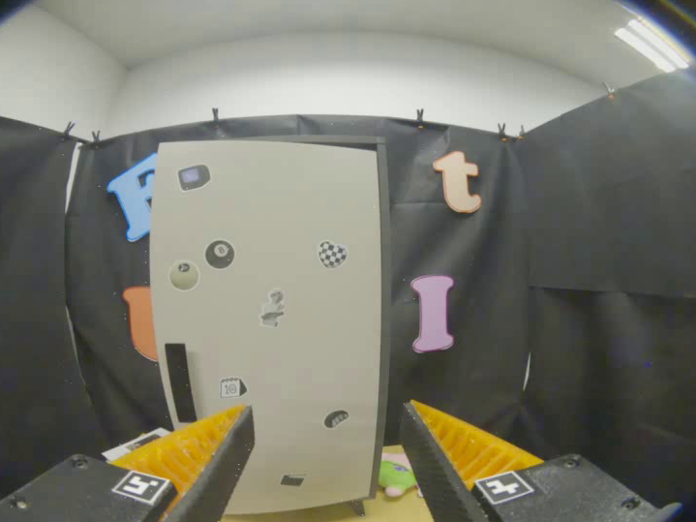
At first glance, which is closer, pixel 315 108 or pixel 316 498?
pixel 316 498

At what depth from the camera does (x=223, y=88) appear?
1242 mm

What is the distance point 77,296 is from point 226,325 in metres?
0.981

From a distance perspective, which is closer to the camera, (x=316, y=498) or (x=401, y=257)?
(x=316, y=498)

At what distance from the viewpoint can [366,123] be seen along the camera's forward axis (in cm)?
123.6

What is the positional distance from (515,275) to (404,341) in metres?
0.588

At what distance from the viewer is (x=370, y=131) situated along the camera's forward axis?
4.046 ft

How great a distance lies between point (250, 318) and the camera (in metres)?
0.440

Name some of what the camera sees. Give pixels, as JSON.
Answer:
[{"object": "dark slot handle", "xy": [179, 382]}]

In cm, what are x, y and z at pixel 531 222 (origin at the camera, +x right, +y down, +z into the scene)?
(81.2, -21.7, 123.0)

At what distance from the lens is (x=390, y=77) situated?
1.300 metres

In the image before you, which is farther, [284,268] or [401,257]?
[401,257]

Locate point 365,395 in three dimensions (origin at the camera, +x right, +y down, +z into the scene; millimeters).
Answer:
(35, 272, 516)

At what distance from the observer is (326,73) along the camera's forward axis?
1287 mm

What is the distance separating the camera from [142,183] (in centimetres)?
102.4

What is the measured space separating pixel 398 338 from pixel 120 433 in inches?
48.73

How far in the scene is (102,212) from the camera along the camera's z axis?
99.5 centimetres

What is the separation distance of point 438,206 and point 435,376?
77.8cm
